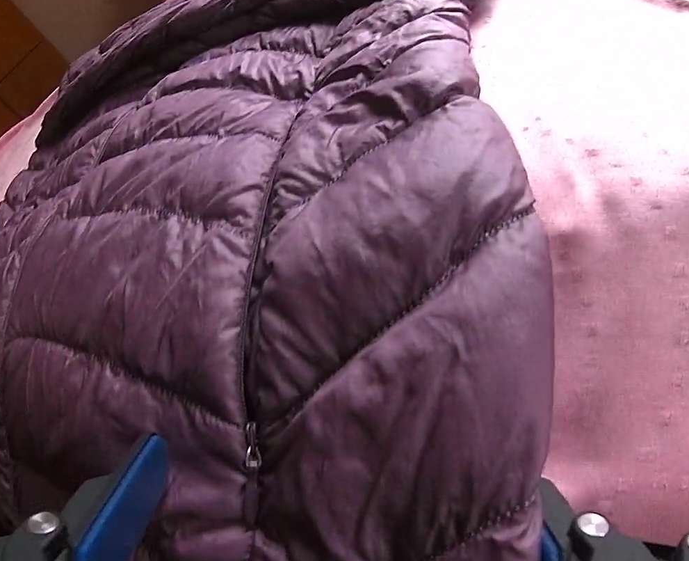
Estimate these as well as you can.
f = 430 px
camera to pixel <193, 14> distance pls
Answer:
Pixel <193, 14> sits about 26.6 cm away.
Give me the range from the camera to pixel <330, 191>.
Answer:
I'd estimate 10.7 cm.
What's the camera's distance to pixel <479, 452>?
Answer:
7.1 cm, roughly.
